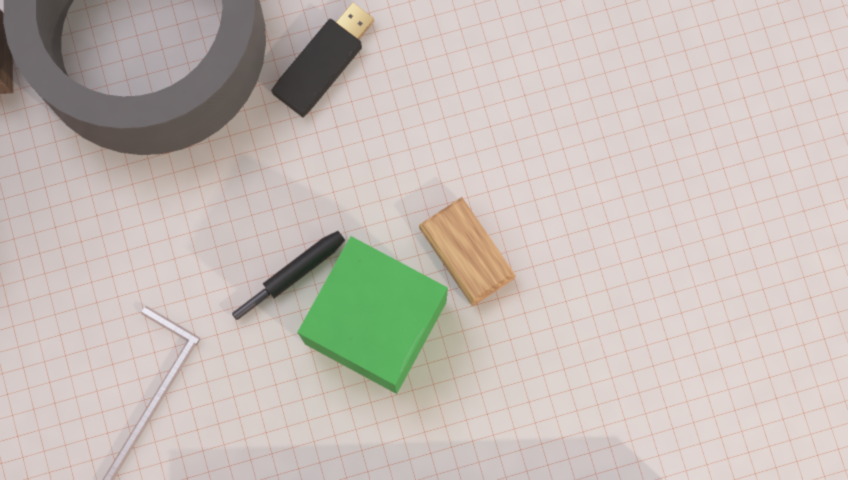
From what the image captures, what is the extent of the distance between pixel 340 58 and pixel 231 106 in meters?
0.051

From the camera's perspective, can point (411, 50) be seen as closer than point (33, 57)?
No

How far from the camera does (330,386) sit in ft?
2.273

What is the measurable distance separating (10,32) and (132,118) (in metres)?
0.062

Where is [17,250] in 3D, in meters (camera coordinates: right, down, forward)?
(-0.173, 0.004, 0.703)

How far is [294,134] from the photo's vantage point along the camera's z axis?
2.335ft

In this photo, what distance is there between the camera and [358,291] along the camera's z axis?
65.5cm

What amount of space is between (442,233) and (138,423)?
0.149 metres

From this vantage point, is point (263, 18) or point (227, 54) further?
point (263, 18)

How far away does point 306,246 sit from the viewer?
703mm

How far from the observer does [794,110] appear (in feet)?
2.340

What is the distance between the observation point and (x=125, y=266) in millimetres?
702

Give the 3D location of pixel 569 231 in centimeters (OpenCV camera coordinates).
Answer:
(6.2, -0.4, 70.4)

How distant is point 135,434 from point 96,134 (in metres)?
0.125

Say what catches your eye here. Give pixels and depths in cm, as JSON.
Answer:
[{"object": "block", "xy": [467, 251], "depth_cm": 69.0}]

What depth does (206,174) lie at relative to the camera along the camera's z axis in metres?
0.709

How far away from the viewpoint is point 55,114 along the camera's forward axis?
71.3 cm
